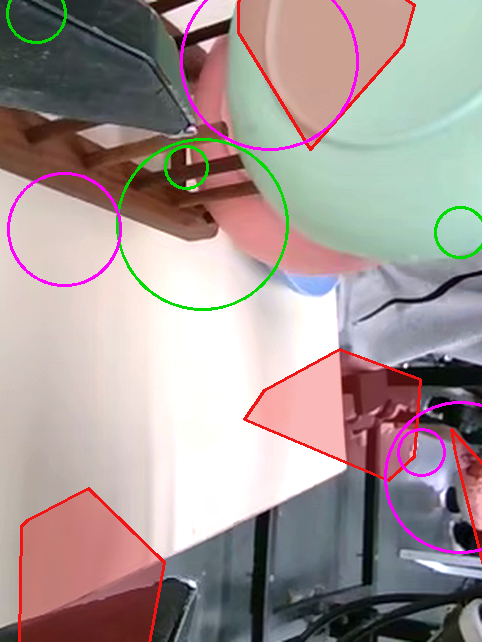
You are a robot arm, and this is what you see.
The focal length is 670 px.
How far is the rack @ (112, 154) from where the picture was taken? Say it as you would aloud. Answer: thirty-two centimetres
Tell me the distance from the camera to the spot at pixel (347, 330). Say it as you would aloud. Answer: one hundred thirteen centimetres
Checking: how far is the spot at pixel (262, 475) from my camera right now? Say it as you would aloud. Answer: fifty-one centimetres
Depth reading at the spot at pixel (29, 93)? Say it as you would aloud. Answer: eight centimetres
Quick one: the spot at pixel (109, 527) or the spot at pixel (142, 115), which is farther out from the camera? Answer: the spot at pixel (109, 527)
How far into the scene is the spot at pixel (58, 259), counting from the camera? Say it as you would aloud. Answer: thirty-three centimetres
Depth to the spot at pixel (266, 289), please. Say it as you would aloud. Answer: fifty-three centimetres
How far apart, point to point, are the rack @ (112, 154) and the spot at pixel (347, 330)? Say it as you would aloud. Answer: eighty-five centimetres
